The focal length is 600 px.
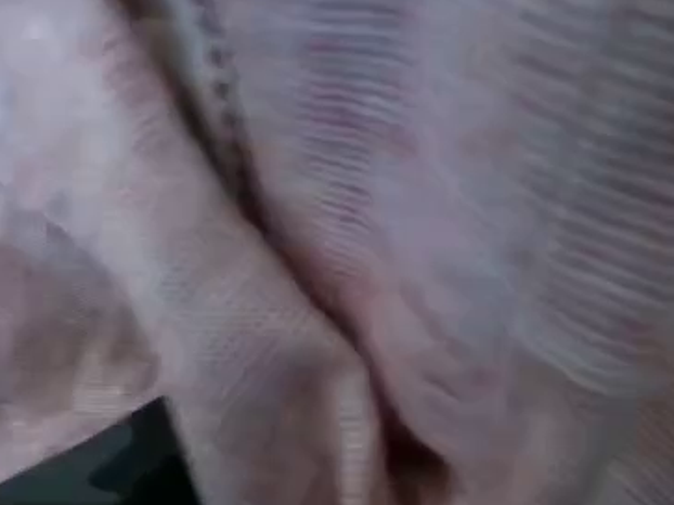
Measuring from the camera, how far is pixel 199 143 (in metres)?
0.08

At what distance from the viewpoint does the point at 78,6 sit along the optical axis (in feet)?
0.29

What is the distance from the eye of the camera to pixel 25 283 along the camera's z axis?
0.10 m

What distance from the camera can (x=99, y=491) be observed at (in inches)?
2.37

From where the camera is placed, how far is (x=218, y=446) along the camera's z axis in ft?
0.24

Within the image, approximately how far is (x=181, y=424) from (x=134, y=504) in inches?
0.46

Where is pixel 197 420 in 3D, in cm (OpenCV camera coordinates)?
(-1.7, 2.0, 7.3)

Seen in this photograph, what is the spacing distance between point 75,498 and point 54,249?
51 mm

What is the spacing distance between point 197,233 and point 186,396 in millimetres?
21

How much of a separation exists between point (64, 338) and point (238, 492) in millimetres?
43

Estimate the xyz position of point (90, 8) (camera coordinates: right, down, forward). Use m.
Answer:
(-0.034, -0.034, 0.087)

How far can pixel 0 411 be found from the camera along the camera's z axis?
0.10 m

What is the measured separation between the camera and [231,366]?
2.89 inches

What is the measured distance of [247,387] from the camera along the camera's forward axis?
0.241ft

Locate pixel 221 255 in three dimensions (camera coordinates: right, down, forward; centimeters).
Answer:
(-1.5, 0.0, 7.9)

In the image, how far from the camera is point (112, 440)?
0.07 meters

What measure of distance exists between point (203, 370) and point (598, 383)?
0.151ft

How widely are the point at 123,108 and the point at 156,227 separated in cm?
1.8
